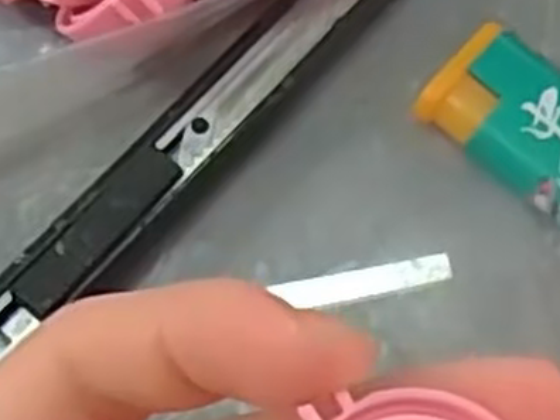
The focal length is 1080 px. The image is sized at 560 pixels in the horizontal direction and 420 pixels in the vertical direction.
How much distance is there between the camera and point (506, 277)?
197 millimetres

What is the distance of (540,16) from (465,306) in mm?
59

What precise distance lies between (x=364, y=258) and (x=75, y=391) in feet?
0.256

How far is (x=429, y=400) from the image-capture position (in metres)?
0.119

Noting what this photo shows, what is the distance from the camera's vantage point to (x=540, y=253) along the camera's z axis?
197 millimetres

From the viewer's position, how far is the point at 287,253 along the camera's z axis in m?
0.200

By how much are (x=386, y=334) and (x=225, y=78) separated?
0.183 ft

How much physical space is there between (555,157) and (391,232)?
3.3 centimetres

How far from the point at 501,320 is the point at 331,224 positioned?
36 mm

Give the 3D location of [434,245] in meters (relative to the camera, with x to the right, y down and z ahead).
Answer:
(0.029, 0.007, 0.199)

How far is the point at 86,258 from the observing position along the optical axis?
0.190 m

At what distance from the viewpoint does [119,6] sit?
0.612 ft

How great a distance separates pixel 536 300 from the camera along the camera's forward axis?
0.642 ft

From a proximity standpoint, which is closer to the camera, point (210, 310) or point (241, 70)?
point (210, 310)

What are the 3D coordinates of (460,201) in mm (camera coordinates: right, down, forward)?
(34, -2, 201)

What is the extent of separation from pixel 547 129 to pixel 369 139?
0.034 m

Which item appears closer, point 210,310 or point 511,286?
point 210,310

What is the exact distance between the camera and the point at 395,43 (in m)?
0.208

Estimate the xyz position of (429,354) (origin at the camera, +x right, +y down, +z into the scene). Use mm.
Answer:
(27, 26, 195)

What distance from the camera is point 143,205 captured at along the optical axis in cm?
19.3
